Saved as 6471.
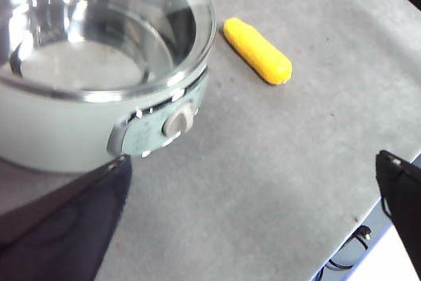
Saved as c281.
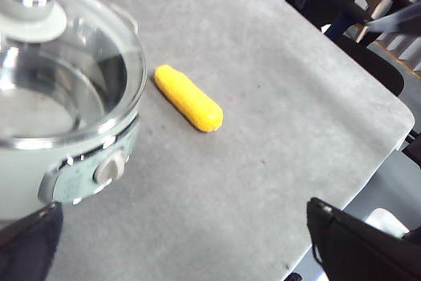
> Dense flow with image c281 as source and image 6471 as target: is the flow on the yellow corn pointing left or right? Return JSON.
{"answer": "right"}
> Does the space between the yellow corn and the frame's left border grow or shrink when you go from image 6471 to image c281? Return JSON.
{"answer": "shrink"}
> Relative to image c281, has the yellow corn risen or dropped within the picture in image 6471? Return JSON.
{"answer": "risen"}
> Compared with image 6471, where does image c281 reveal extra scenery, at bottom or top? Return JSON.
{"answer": "top"}
